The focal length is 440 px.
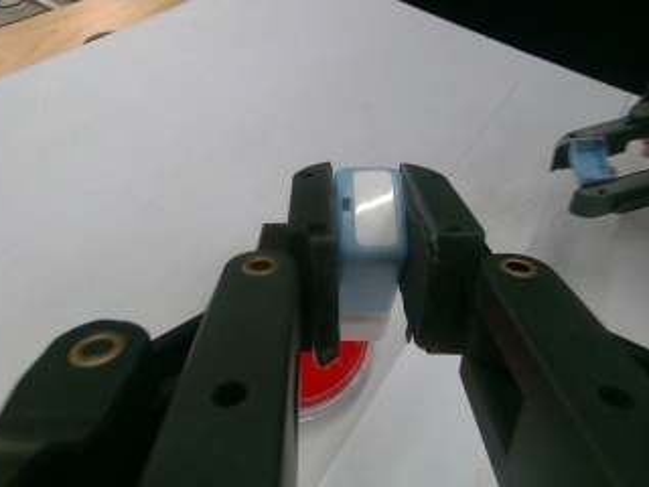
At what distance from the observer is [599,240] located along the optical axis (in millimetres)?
285

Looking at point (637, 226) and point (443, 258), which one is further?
point (637, 226)

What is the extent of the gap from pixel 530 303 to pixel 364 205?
0.04m

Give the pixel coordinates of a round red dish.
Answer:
[337,372]

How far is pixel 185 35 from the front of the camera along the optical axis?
37.5cm

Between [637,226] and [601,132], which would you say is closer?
[601,132]

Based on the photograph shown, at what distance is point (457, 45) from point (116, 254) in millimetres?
367

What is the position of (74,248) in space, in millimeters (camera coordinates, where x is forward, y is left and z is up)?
(233, 131, -3)

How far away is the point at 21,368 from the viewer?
0.631ft

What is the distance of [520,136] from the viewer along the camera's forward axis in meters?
0.34

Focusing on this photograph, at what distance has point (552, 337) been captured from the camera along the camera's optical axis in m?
0.06

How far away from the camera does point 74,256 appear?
230 mm

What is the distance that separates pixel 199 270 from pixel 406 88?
238mm

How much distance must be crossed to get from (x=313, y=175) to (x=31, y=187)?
8.83 inches

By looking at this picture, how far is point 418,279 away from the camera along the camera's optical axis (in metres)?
0.09

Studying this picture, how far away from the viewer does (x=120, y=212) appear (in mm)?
251

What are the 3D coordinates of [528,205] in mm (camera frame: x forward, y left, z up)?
(296, -139, 26)

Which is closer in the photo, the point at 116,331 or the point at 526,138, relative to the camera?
the point at 116,331
